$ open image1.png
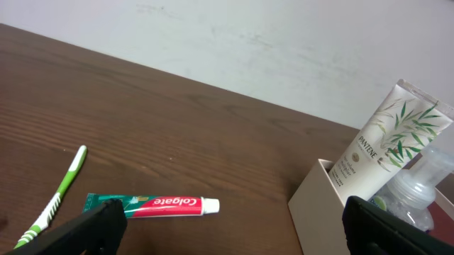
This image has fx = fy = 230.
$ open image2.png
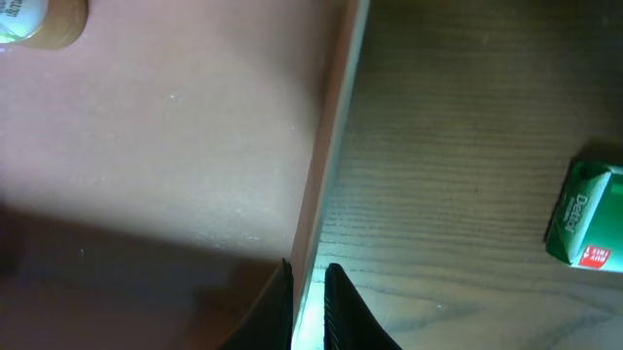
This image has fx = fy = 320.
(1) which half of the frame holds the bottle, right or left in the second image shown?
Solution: left
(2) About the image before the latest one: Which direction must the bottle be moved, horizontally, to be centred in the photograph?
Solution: left
